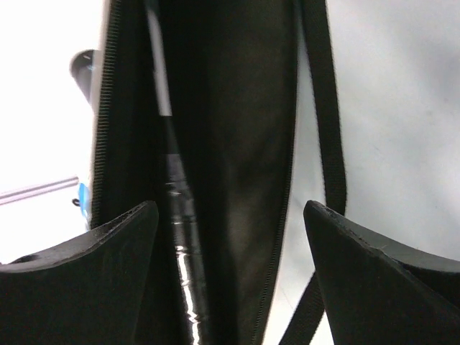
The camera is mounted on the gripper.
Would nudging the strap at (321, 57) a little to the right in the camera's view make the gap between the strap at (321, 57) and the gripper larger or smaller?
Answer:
Larger
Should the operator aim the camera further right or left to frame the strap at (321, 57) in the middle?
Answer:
Right
